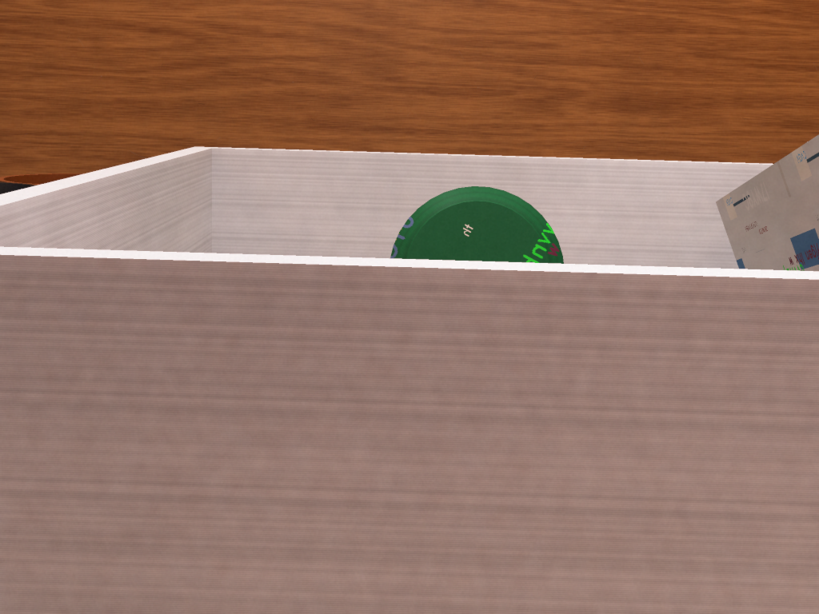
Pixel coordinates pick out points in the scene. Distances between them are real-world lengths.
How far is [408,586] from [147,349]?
6.7cm

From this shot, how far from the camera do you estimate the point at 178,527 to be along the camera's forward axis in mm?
226

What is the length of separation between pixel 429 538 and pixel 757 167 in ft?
1.399

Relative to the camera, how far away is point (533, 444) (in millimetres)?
222

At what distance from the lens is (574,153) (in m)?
0.985

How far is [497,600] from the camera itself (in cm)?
22.8

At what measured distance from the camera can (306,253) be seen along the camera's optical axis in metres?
0.609

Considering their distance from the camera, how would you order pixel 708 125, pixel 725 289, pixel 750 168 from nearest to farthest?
pixel 725 289 < pixel 750 168 < pixel 708 125

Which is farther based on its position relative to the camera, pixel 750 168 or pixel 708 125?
pixel 708 125

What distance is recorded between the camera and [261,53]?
0.943 meters

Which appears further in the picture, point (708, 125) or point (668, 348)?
point (708, 125)

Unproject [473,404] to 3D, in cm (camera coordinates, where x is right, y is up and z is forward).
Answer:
(1.2, -1.8, 22.1)

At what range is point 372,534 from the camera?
0.741ft

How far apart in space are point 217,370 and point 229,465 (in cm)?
1.9

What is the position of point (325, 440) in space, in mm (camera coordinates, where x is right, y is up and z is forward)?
(-16, -25, 223)

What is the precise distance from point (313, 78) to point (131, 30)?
14.7 cm

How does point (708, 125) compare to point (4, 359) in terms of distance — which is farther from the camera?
point (708, 125)

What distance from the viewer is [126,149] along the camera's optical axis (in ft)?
3.100

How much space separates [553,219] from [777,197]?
0.153 metres

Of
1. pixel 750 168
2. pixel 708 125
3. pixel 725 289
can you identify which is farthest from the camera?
pixel 708 125

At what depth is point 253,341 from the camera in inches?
8.63

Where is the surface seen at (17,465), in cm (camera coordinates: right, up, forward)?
(-7.4, -3.0, 22.4)
